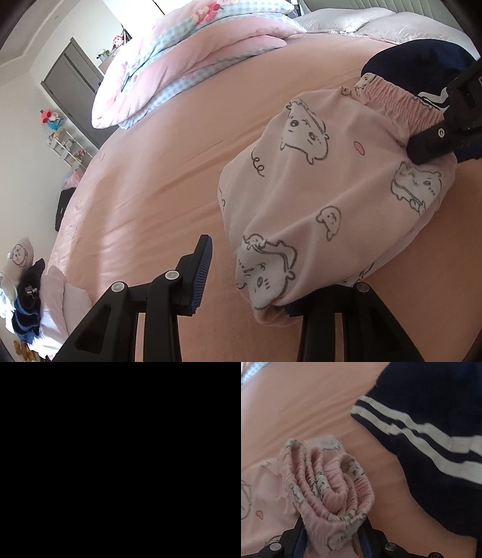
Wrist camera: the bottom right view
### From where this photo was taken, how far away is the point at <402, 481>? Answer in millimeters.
approx. 129 millimeters

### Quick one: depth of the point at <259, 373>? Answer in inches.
approx. 19.1 inches

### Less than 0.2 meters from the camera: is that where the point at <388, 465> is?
yes

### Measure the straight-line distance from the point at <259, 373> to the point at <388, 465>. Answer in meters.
approx. 0.677 meters

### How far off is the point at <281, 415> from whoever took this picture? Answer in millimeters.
approx. 244 millimeters

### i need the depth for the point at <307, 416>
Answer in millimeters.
approx. 213 millimeters

